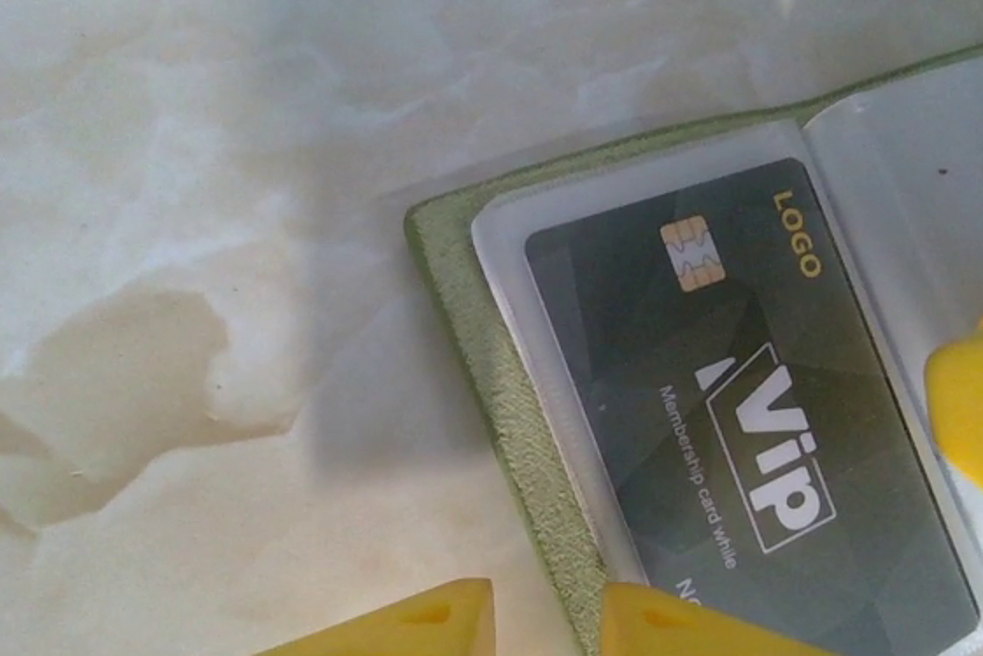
Compared with the right side of the image, does the left side show more or less of the pale stain at [132, 376]?
A: less B: more
B
To move the view from the pale stain at [132, 376] over to the dark grey VIP card at [764, 444], should the camera pan right or left?
A: right B: left
A
